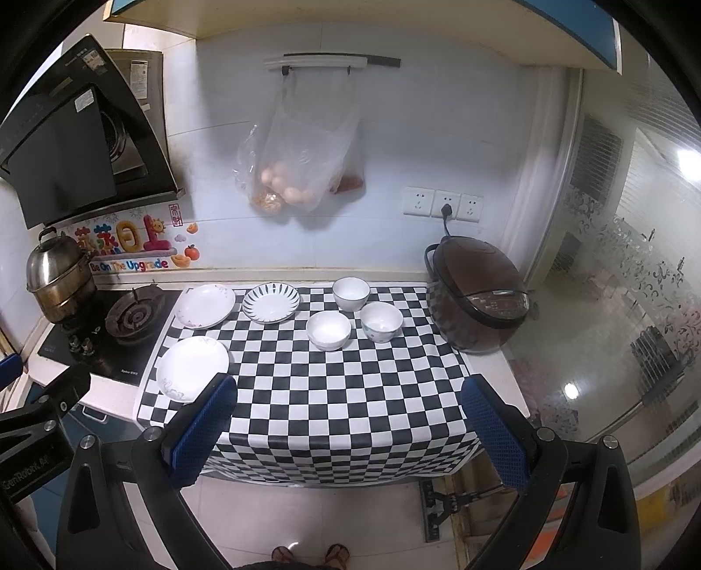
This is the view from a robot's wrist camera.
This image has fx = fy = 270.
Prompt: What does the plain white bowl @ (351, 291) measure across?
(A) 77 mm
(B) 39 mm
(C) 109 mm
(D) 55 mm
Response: (C) 109 mm

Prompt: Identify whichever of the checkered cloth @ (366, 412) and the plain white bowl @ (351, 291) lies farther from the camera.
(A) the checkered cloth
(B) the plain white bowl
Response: (B) the plain white bowl

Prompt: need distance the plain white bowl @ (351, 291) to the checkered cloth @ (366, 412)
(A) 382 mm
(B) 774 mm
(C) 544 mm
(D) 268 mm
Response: (A) 382 mm

